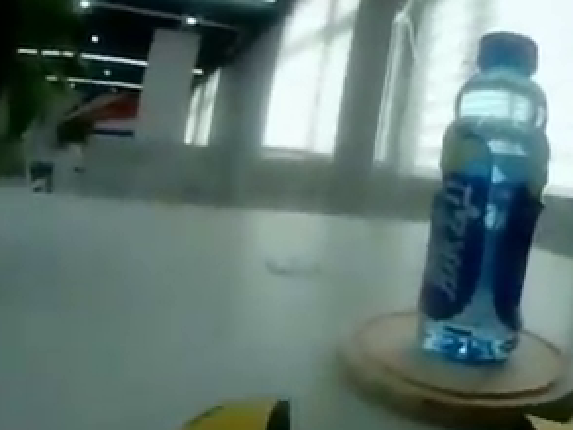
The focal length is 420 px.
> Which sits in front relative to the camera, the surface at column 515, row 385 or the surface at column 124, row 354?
the surface at column 515, row 385
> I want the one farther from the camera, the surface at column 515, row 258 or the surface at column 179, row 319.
the surface at column 179, row 319
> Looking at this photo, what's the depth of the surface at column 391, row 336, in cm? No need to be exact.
around 27 centimeters
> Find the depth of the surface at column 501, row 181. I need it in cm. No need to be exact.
around 21 centimeters
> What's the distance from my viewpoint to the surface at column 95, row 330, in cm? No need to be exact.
around 27 centimeters
